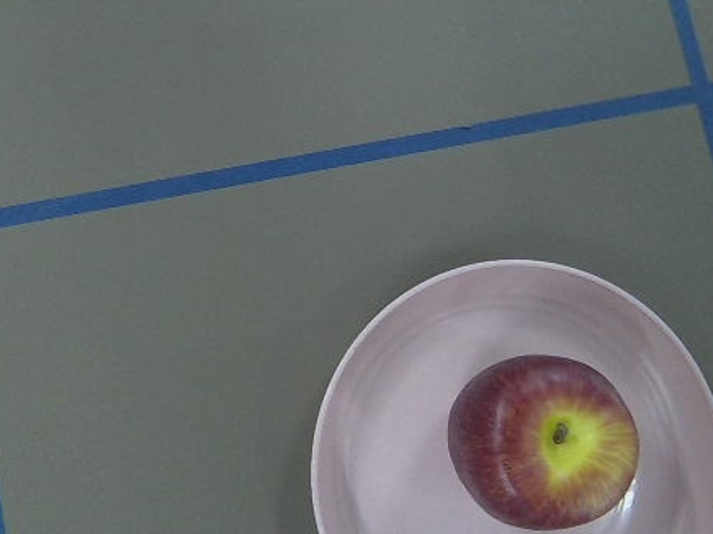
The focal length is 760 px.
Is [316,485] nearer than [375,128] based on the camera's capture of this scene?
Yes

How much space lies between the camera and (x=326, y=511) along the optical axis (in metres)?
0.35

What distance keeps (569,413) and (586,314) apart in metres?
0.08

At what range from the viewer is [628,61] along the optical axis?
427 millimetres

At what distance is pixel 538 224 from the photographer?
40.7 centimetres

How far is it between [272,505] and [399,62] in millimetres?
241

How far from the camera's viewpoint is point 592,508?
317mm

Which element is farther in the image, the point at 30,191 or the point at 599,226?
the point at 599,226

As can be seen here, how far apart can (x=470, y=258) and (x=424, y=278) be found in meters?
0.03

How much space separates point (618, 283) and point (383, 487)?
0.535ft

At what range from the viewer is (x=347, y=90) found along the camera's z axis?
0.41 meters

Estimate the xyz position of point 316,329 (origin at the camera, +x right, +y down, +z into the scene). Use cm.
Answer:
(-2.1, 3.2, 38.6)

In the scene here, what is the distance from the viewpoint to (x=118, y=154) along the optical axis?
388 mm

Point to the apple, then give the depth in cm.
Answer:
(545,443), 31.9 cm

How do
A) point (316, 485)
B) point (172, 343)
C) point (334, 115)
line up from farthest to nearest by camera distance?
1. point (334, 115)
2. point (172, 343)
3. point (316, 485)

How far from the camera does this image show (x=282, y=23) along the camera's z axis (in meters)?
0.41

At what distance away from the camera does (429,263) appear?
39.7 cm

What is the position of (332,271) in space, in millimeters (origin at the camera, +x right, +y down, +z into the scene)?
(-12, 3, 392)
